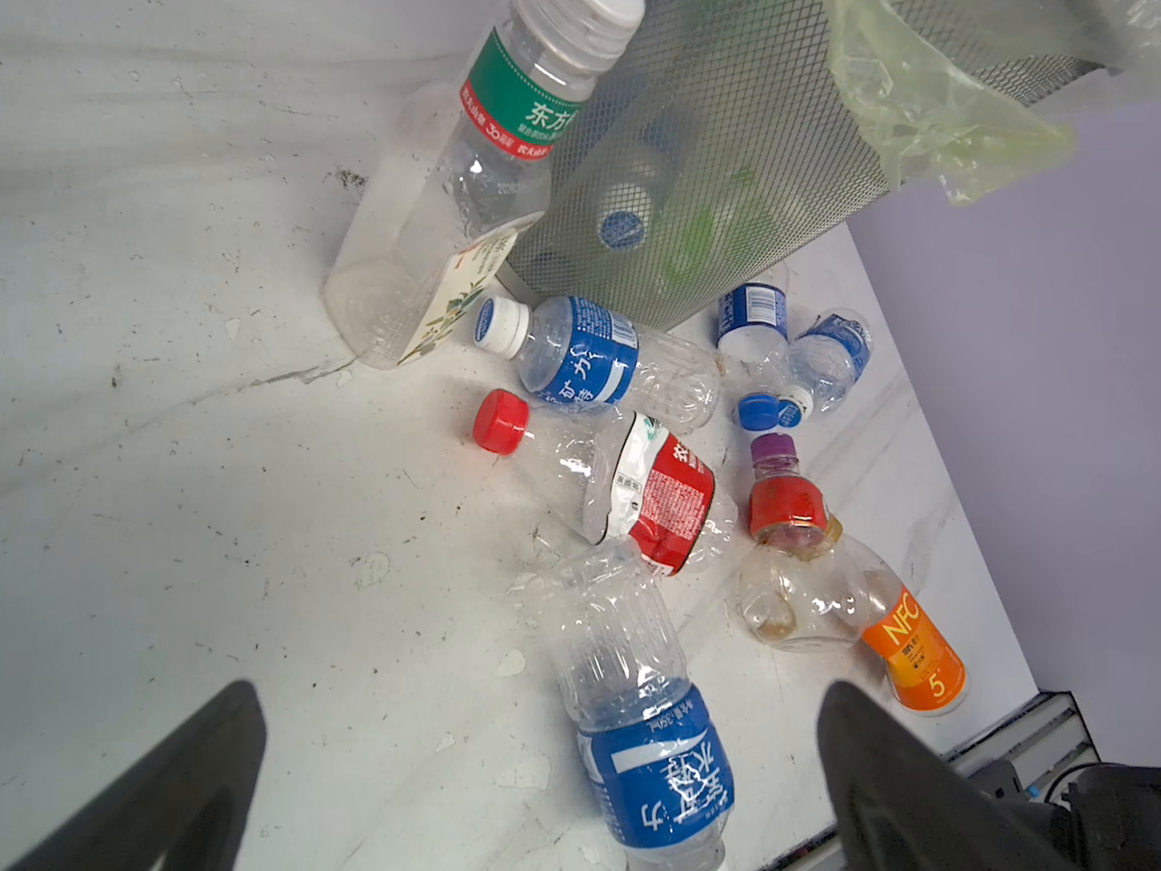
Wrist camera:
To correct an aim that landed on the blue-labelled bottle at (591, 359) when the orange-label bottle at (927, 672) was the target, which way in the image should it move, right or left? Answer: right
If crop_x is updated from the orange-label bottle at (927, 672)'s center x to the blue-labelled bottle at (591, 359)'s center x, does the crop move toward the left or right? Answer: left
